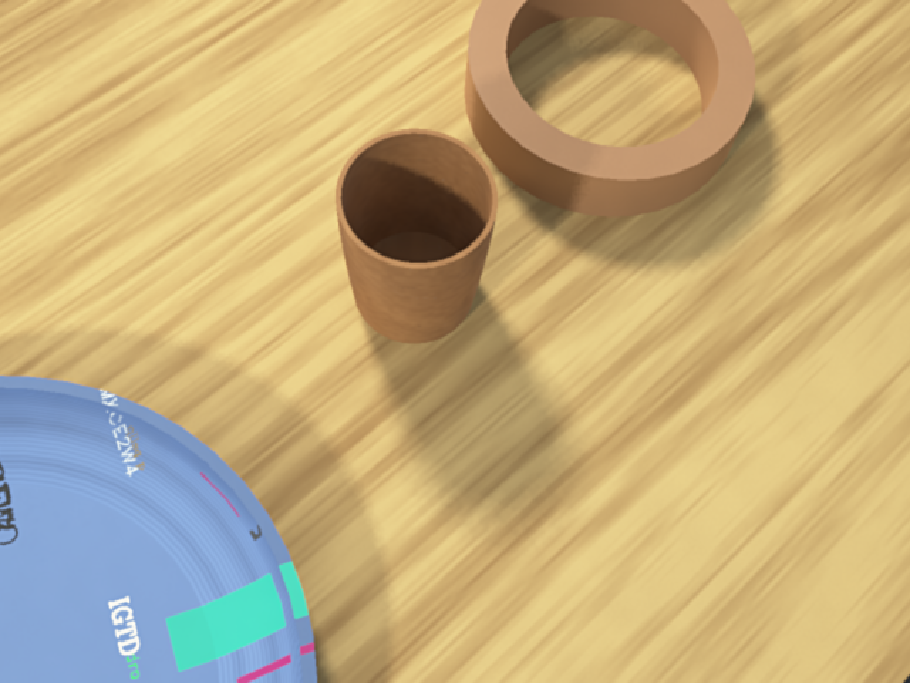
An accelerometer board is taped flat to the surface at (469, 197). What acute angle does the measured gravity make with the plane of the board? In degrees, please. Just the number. 3
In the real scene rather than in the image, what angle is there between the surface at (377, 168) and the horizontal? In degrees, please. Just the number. 88
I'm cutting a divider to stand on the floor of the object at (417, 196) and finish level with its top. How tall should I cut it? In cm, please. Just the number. 5.3
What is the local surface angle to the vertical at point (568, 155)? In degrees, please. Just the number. 90
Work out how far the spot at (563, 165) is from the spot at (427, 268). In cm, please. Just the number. 8.2
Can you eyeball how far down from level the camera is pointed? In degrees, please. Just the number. 66
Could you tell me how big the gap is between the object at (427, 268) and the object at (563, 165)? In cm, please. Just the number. 3.3
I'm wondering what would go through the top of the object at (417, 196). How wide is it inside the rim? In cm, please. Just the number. 4.4
